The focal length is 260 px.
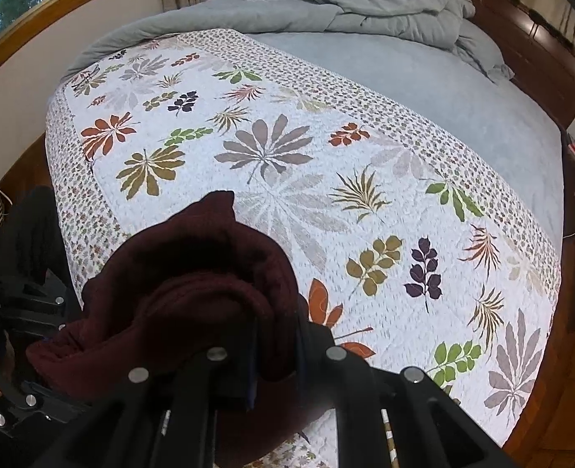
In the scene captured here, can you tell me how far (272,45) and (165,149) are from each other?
0.570 meters

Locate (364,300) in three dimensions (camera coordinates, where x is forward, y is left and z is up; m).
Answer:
(0.308, -0.099, -0.083)

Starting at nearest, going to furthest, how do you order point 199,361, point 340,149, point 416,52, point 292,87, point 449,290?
point 199,361
point 449,290
point 340,149
point 292,87
point 416,52

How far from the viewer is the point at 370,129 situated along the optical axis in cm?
47.0

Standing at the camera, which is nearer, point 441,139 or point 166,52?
point 441,139

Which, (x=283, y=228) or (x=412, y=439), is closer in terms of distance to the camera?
(x=412, y=439)

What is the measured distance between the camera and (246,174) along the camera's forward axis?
0.403 metres

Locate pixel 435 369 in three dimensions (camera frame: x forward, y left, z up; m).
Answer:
(0.258, -0.198, -0.174)

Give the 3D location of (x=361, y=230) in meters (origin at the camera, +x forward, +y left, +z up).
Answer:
(0.356, -0.106, 0.005)

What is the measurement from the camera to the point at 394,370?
0.262 meters

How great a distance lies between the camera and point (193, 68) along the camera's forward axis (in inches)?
23.48

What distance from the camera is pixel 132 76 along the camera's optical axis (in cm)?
58.2

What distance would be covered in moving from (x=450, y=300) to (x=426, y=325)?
5.6 cm

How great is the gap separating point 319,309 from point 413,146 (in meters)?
0.376

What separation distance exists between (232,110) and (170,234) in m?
0.477

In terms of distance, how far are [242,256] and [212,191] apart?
29.8 cm

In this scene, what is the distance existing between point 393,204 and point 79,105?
35.68 inches

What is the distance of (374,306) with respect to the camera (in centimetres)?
30.4

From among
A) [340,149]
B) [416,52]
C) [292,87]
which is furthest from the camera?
[416,52]

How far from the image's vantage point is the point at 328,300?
309 millimetres

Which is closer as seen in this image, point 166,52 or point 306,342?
point 306,342

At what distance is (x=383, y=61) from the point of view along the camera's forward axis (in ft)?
2.176

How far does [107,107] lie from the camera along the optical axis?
0.507 m
